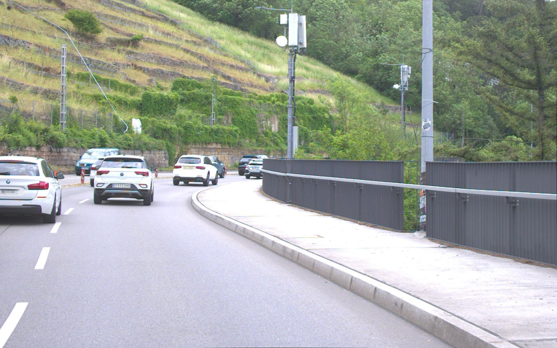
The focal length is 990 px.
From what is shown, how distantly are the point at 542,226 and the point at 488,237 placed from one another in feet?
5.97

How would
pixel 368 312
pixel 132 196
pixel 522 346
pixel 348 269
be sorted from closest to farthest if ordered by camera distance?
pixel 522 346 → pixel 368 312 → pixel 348 269 → pixel 132 196

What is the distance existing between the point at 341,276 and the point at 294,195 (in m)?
17.5

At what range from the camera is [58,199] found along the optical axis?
2078cm

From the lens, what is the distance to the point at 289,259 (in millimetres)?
15042

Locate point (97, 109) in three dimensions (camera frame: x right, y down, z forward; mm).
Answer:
(-14139, -4746, 78373)

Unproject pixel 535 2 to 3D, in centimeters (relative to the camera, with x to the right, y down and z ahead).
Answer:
(816, -528, 3134)

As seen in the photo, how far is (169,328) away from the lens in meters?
8.97

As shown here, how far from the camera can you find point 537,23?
28.0m

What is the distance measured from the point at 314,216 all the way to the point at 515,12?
1149cm

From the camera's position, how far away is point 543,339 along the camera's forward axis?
296 inches

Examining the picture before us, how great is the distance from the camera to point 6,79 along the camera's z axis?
72133mm

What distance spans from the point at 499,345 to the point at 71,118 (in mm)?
63352

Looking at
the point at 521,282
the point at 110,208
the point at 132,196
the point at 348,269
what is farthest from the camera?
the point at 132,196

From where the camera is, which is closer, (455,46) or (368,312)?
(368,312)

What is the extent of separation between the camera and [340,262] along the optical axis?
1296cm

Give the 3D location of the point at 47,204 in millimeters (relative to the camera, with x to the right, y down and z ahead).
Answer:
(-4697, 695, 20379)

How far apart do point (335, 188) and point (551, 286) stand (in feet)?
44.4

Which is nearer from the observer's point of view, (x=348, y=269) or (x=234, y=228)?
(x=348, y=269)

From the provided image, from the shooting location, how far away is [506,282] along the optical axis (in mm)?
10892

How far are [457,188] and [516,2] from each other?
53.2ft

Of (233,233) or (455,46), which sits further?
(455,46)

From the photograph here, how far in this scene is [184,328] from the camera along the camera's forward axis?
29.5 feet
